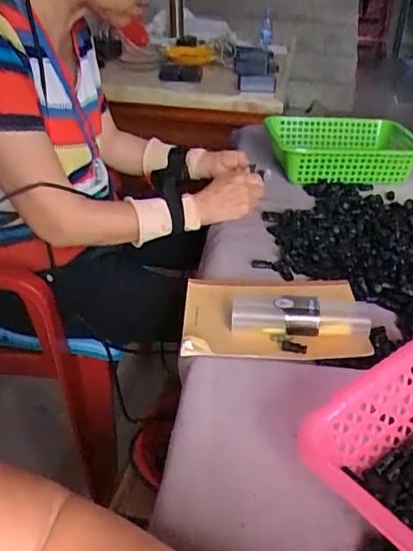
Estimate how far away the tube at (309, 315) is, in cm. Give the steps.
Edge pixels: (230, 312), (370, 319)
True size ≈ 16.2 cm
Size in the image = √((370 − 230)² + (319 − 312)²) = 140 px
Focal length ≈ 510 px
Distance from the camera = focal length × true size / size in the image = 510 × 16.2 / 140 = 59.0 cm
